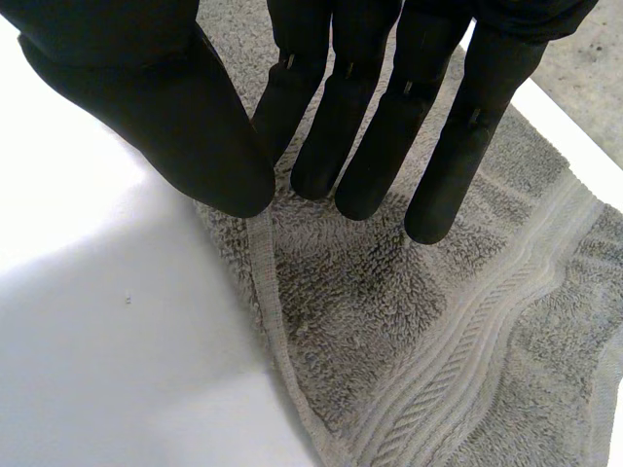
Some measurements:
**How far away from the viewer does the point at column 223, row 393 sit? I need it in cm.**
Around 11.4 centimetres

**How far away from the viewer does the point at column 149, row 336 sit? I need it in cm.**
Around 11.3 centimetres

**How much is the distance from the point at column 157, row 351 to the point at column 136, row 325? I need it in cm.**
Around 1.0 centimetres

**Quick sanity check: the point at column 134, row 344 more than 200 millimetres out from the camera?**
No

